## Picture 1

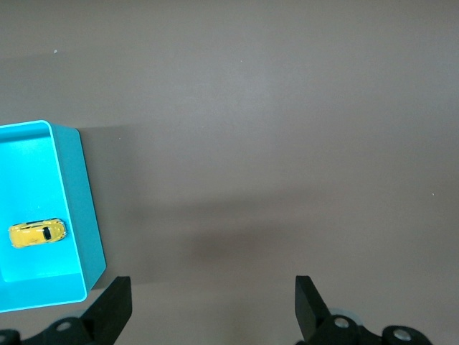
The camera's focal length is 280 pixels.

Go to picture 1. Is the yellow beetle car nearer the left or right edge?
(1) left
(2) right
1

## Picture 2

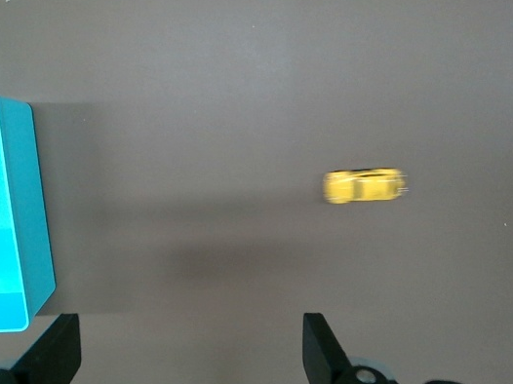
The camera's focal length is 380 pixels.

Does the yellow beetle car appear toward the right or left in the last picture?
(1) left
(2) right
2

